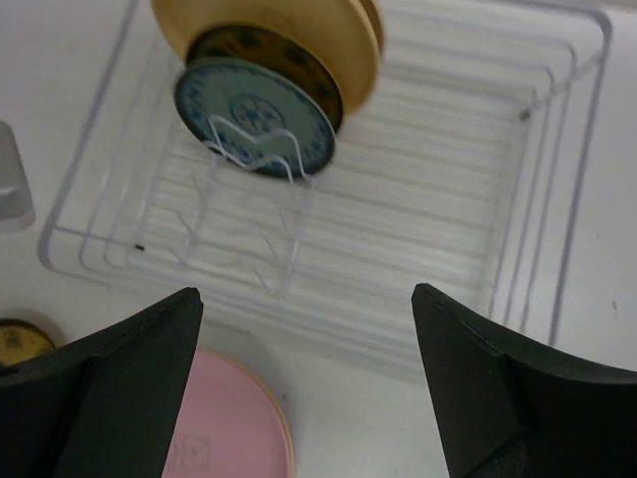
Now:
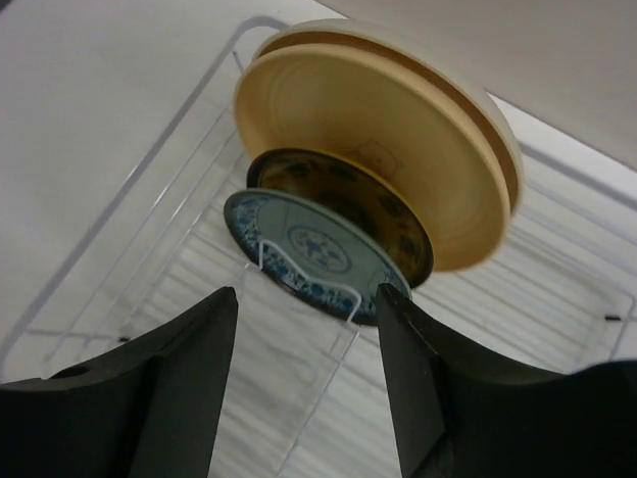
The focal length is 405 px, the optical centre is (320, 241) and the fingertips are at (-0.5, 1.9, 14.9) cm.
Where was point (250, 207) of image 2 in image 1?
[196, 99]
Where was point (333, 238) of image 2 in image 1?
[263, 99]
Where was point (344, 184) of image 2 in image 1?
[256, 53]
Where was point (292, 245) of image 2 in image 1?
[237, 122]
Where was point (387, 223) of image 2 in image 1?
[300, 73]
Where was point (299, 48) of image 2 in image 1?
out of view
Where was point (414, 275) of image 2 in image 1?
[333, 113]
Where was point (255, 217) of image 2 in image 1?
[202, 107]
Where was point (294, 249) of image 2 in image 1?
[241, 126]
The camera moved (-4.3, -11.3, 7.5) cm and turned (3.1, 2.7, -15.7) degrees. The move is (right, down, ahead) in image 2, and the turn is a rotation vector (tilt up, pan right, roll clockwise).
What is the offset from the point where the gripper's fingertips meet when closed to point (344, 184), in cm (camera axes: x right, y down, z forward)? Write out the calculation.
In image 1: (256, 53)
Lens distortion: small
Corrected for the turn = (256, 53) rotated by (-3.1, -2.7, 15.7) degrees = (288, 65)
Shift in y = 65 - 184 = -119 px
Pixels from centre = 65 - 241 = -176 px
Depth = (focal length * move down - pixels from centre * move ahead) / shift = (405 * (-11.3) - (-176) * 7.5) / (-119) = (-4576.5 - (-1320)) / (-119) = -3256.5 / (-119) = 27.4 cm
Right of the camera = (x - centre x) * depth / focal length = (344 - 320) * 27.4 / 405 = 1.6 cm
Down from the camera = (y - centre y) * depth / focal length = (184 - 241) * 27.4 / 405 = -3.9 cm
Offset = (right, down, depth) - fingertips = (1.6, -3.9, 27.4) - (-0.5, 1.9, 14.9) = (2.1, -5.8, 12.5) cm
Is that point where the fingertips would close? no
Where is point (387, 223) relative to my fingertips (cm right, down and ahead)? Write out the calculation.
In image 1: (300, 73)
Lens distortion: small
Corrected for the turn = (300, 73) rotated by (-3.1, -2.7, 15.7) degrees = (324, 96)
Shift in y = 96 - 223 = -127 px
Pixels from centre = 96 - 241 = -145 px
Depth = (focal length * move down - pixels from centre * move ahead) / shift = (405 * (-11.3) - (-145) * 7.5) / (-127) = (-4576.5 - (-1087.5)) / (-127) = -3489 / (-127) = 27.5 cm
Right of the camera = (x - centre x) * depth / focal length = (387 - 320) * 27.5 / 405 = 4.5 cm
Down from the camera = (y - centre y) * depth / focal length = (223 - 241) * 27.5 / 405 = -1.2 cm
Offset = (right, down, depth) - fingertips = (4.5, -1.2, 27.5) - (-0.5, 1.9, 14.9) = (5.0, -3.1, 12.6) cm
Is that point where the fingertips would close? no
